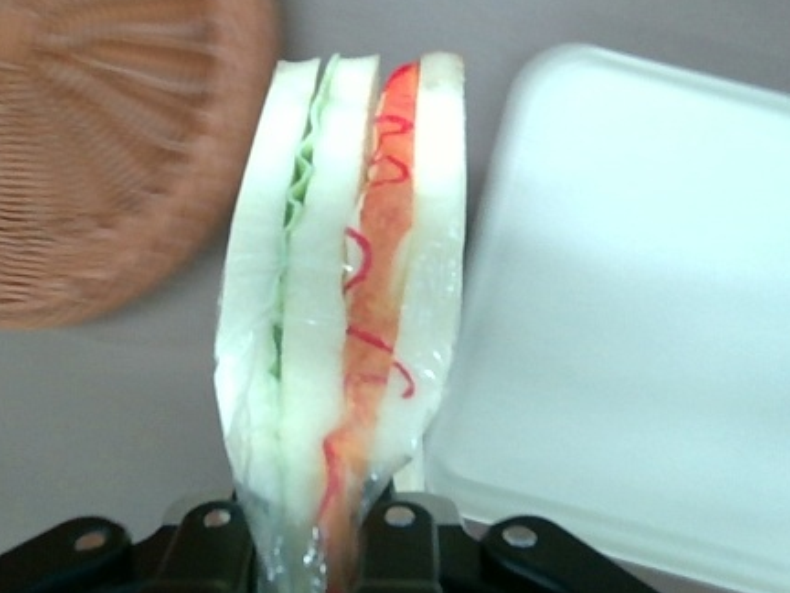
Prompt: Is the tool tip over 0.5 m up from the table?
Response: no

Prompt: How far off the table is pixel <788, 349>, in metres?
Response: about 0.000 m

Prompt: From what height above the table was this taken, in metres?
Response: about 0.375 m

